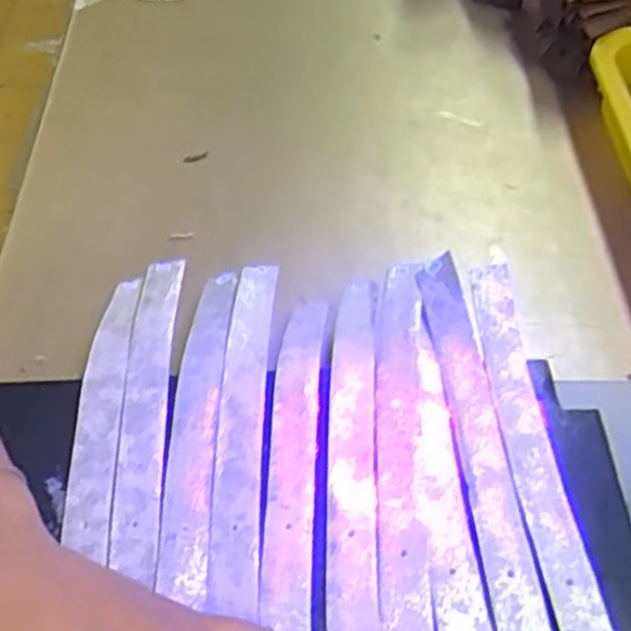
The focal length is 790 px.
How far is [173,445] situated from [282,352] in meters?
0.07

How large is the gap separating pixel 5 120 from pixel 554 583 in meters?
1.61

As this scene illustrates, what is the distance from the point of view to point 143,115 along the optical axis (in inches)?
21.02

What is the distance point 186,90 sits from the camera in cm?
55.3

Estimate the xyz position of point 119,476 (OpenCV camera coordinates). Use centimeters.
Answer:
(-7.7, 6.4, 30.8)

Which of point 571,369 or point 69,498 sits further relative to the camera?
point 571,369

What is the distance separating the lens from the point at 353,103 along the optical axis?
532mm

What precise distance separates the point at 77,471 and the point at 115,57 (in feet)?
1.22

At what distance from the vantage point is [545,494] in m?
0.31

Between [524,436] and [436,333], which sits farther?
[436,333]

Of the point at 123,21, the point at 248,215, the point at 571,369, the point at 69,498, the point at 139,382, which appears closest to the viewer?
the point at 69,498

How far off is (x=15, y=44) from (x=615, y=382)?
1.69 meters

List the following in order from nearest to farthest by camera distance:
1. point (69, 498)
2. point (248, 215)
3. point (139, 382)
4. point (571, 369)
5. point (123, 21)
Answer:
point (69, 498)
point (139, 382)
point (571, 369)
point (248, 215)
point (123, 21)

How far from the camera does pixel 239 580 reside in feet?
0.94

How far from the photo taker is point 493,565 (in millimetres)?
292

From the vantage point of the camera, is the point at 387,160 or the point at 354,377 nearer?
the point at 354,377

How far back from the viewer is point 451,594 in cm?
28.5

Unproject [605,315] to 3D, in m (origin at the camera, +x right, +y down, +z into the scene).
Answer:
(0.151, 0.000, 0.423)

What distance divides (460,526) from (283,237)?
0.691ft

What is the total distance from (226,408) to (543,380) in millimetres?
136

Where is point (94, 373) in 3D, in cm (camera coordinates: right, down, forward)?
(-9.7, 2.6, 34.2)

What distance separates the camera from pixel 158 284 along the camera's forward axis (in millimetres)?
388

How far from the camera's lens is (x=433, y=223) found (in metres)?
0.47
